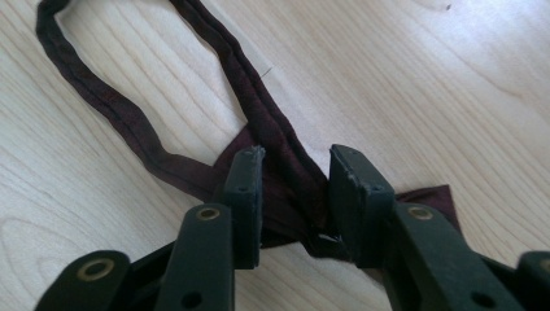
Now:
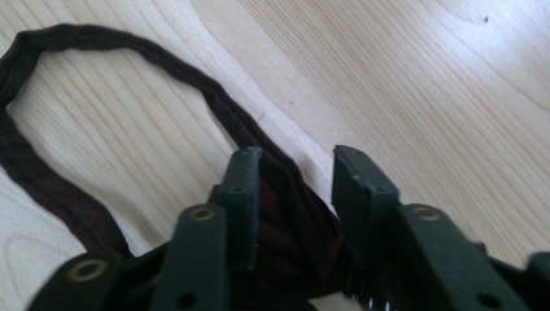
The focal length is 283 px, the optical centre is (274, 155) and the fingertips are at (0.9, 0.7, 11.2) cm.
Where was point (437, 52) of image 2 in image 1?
[402, 39]
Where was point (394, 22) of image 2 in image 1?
[361, 10]
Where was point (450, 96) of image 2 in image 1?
[415, 80]
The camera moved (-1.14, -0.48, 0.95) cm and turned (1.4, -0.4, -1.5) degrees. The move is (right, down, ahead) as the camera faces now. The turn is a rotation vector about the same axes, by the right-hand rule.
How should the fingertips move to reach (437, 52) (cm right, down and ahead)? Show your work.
Same point in image 1: (402, 39)
Lens distortion: small
Without the rotation = (402, 39) rotated by (-1.4, 0.4, 1.5) degrees = (406, 50)
Parallax in x = 406 − 437 = -31 px
Pixels from centre = 406 − 274 = 132 px
Depth = (focal length × move right − pixels from centre × move ahead) ÷ parallax = (283 × (-1.14) − 132 × 0.95) ÷ (-31) = (-322.62 − 125.4) ÷ (-31) = -448.02 ÷ (-31) = 14.5 cm
Right of the camera ≈ 8.5 cm
Down from the camera ≈ -5.3 cm
From the fingertips = (right, down, depth) − fingertips = (8.5, -5.3, 14.5) − (0.9, 0.7, 11.2) = (7.6, -6.0, 3.3) cm
Is that point where the fingertips would close? no
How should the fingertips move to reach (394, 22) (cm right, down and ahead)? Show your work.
Same point in image 1: (361, 10)
Lens distortion: small
Without the rotation = (361, 10) rotated by (-1.4, 0.4, 1.5) degrees = (366, 21)
Parallax in x = 366 − 394 = -28 px
Pixels from centre = 366 − 274 = 92 px
Depth = (focal length × move right − pixels from centre × move ahead) ÷ parallax = (283 × (-1.14) − 92 × 0.95) ÷ (-28) = (-322.62 − 87.4) ÷ (-28) = -410.02 ÷ (-28) = 14.6 cm
Right of the camera = (x − centre x) × depth ÷ focal length = (394 − 274) × 14.6 ÷ 283 = 6.2 cm
Down from the camera = (y − centre y) × depth ÷ focal length = (22 − 155) × 14.6 ÷ 283 = -6.9 cm
From the fingertips = (right, down, depth) − fingertips = (6.2, -6.9, 14.6) − (0.9, 0.7, 11.2) = (5.3, -7.6, 3.4) cm
Is that point where the fingertips would close? no
